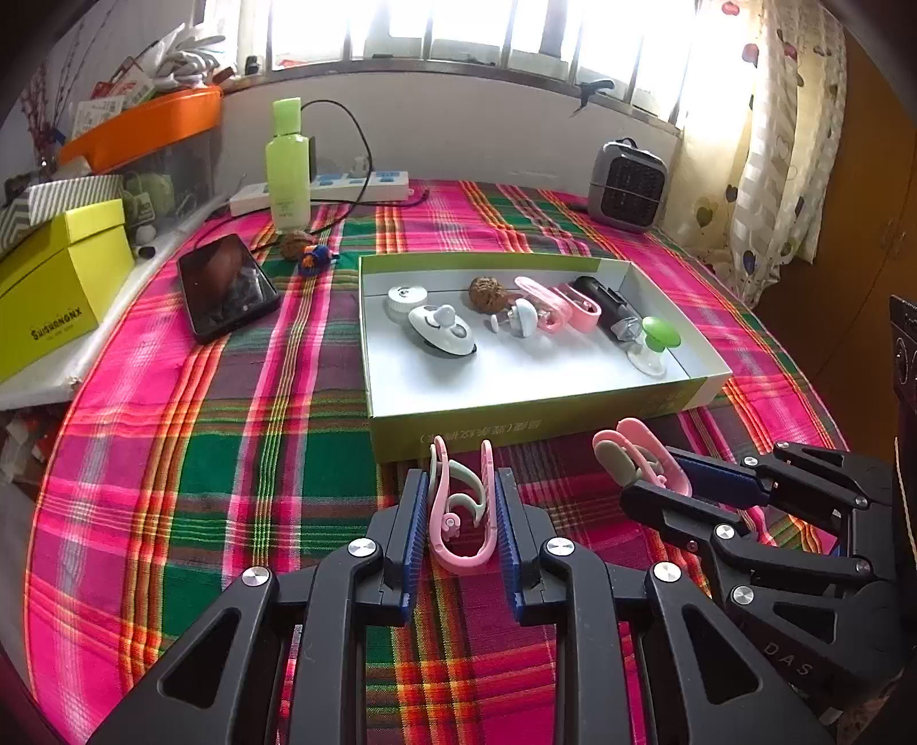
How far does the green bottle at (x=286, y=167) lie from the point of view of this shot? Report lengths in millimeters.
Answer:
275 mm.
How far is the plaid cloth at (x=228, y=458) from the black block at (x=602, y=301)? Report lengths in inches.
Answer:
10.8 in.
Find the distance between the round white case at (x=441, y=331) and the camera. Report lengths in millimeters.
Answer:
202 mm.
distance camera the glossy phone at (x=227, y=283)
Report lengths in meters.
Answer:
0.240 m.
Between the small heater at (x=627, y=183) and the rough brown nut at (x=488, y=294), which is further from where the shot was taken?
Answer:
The small heater.
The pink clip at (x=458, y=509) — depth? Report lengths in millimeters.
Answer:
122 mm.
